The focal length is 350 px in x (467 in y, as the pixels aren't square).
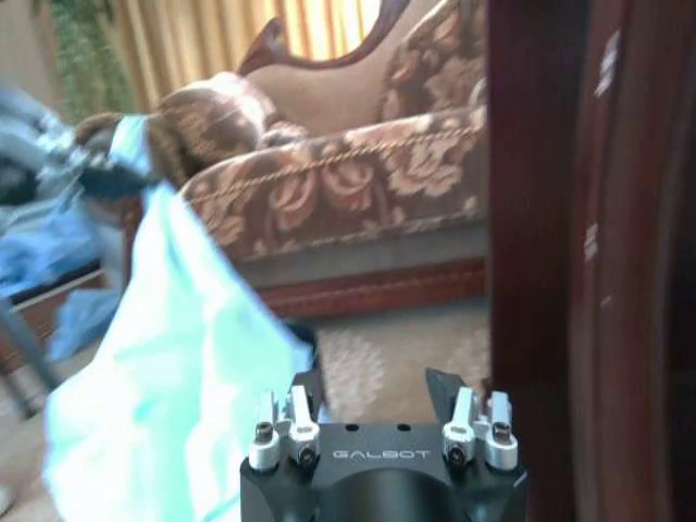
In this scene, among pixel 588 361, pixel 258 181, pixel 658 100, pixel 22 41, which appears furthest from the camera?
pixel 22 41

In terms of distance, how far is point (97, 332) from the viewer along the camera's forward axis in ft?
4.853

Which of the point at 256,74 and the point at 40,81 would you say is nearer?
the point at 256,74

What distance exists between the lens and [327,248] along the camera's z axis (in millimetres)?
1006

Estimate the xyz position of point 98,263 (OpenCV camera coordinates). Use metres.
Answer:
(-1.161, -0.013, 1.604)

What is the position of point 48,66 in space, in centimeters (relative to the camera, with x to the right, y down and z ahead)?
(-199.2, -98.8, 230.1)

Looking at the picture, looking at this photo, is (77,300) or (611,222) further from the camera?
(77,300)

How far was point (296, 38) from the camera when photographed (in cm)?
233.6

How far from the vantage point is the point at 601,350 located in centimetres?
33.0

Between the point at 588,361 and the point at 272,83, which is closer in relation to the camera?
the point at 588,361

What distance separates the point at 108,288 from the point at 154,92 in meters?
1.382

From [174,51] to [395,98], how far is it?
1.808 meters

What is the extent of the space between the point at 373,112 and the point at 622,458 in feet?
5.032

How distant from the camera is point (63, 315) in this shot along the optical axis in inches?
56.17

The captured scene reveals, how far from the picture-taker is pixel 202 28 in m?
2.380

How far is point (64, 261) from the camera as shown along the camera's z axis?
147.2cm

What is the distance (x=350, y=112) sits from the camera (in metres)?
1.708

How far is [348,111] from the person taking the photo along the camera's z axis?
1711 millimetres

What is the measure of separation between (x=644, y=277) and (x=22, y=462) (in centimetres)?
134.5

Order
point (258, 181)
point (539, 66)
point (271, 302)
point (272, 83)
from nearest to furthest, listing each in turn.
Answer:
point (539, 66), point (258, 181), point (271, 302), point (272, 83)

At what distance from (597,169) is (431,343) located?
30.44 inches

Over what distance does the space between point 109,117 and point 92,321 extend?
73.7 centimetres

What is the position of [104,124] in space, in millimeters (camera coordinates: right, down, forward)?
(-743, -323, 1054)
